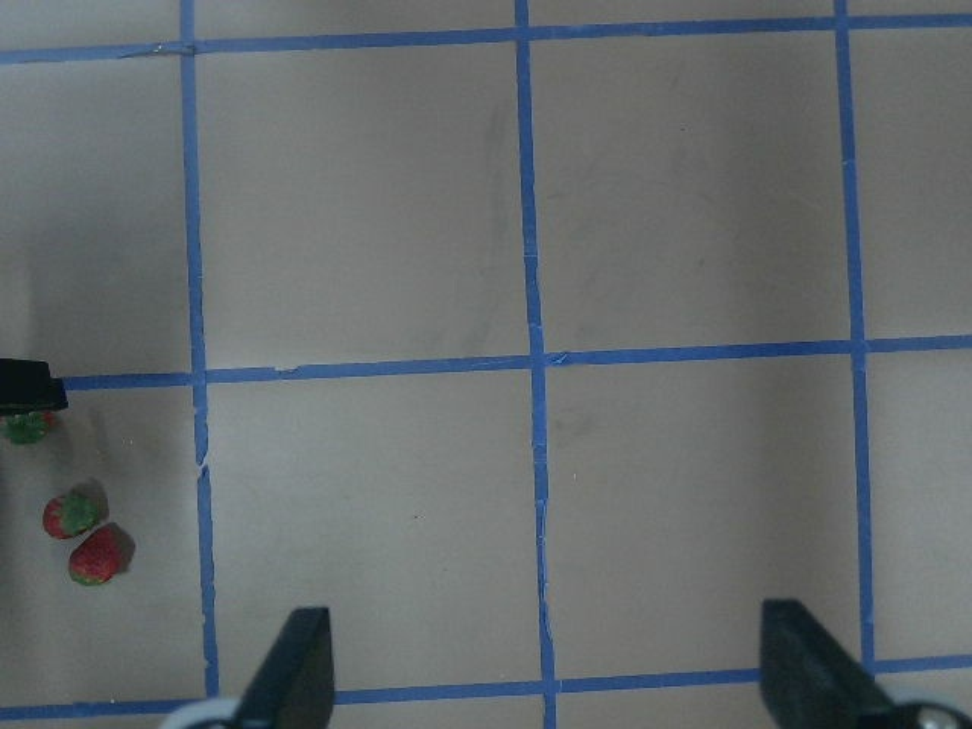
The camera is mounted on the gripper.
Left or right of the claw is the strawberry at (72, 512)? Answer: left
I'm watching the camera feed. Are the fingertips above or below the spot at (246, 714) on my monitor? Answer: above
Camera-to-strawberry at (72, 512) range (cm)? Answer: 48.2
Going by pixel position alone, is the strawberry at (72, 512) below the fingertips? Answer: no
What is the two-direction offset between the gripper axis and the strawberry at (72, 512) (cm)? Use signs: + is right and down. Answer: (-30.1, 7.6)
